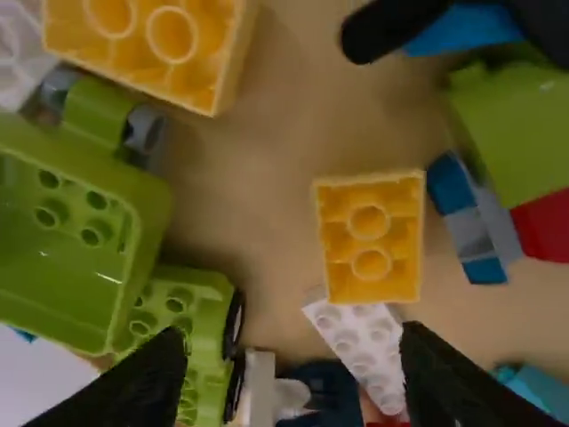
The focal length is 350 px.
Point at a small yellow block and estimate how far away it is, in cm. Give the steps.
Position in the image: (369, 238)
Edge pixels: (322, 244), (423, 235)
Apparent size = √((423 - 322)² + (244 - 235)²) = 101 px
True size ≈ 3.3 cm
Depth = focal length · true size / apparent size = 350 · 3.3 / 101 = 11.4 cm
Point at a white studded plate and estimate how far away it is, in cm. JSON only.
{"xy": [360, 348], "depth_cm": 15.7}
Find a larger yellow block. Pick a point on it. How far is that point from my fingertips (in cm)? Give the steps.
Where the fingertips would meet: at (293, 342), depth ≈ 9.5 cm
Larger yellow block: at (218, 75), depth ≈ 9.8 cm
Forward = object depth - fingertip depth = 9.8 - 9.5 = 0.3 cm
Right of the fingertips ≈ -2.1 cm
Down from the fingertips ≈ -7.5 cm
Total distance = √(forward² + right² + down²) = √(0.3² + (-2.1)² + (-7.5)²) = 7.8 cm
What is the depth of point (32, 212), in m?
0.124
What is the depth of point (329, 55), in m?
0.111
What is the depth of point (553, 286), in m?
0.143
